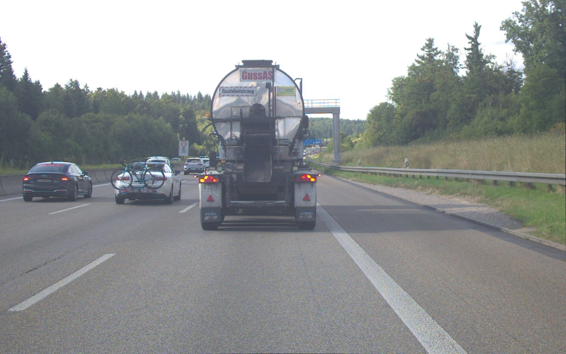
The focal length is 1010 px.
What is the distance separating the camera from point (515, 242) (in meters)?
18.6

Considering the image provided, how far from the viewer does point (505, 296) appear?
11.2 m

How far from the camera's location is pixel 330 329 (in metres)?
9.01

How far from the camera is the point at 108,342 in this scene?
841 centimetres

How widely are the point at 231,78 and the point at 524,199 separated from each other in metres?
11.3

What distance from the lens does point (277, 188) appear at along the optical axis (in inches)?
812

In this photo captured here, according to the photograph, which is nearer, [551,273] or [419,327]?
[419,327]

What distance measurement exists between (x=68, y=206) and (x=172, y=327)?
22495mm

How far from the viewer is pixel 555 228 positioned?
1951cm

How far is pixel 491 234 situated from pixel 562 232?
6.48ft

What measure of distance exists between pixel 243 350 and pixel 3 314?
9.87 ft

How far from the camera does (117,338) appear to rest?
28.3 ft

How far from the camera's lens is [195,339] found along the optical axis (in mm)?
8410

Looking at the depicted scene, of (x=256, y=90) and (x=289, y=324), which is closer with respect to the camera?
(x=289, y=324)

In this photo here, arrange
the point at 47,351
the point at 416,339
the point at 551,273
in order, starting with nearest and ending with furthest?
the point at 47,351
the point at 416,339
the point at 551,273

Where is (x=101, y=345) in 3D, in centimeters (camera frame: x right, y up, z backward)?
(-147, -140, -828)

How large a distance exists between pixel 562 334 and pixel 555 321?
86 centimetres

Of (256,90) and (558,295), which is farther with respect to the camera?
(256,90)

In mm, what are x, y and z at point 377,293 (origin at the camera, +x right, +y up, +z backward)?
(1079, -1347, -11360)

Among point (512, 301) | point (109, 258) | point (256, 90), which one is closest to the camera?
point (512, 301)

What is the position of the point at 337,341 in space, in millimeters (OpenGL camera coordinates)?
(465, -1387, -8379)

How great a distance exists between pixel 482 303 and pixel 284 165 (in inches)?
410

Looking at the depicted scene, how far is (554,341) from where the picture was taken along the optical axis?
8.43m
